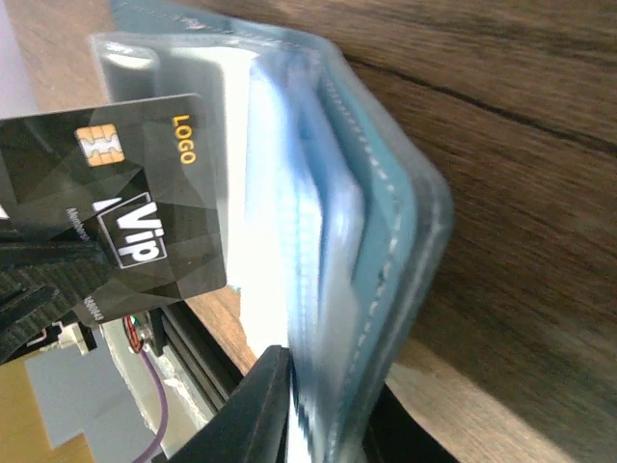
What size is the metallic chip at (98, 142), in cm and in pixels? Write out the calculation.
Physical size ≈ 1.0 cm
Endpoints: (93, 126), (105, 164)
Size in pixels = sqrt((105 - 93)^2 + (164 - 126)^2) = 40 px
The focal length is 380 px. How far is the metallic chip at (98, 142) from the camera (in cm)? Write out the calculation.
Depth = focal length * physical size / size in pixels = 380 * 1.0 / 40 = 9.5 cm
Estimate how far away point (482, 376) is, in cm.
8.6
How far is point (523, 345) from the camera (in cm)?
7.6
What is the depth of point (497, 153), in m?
0.067
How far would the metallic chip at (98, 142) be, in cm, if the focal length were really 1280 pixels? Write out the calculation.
Depth = focal length * physical size / size in pixels = 1280 * 1.0 / 40 = 32.0 cm
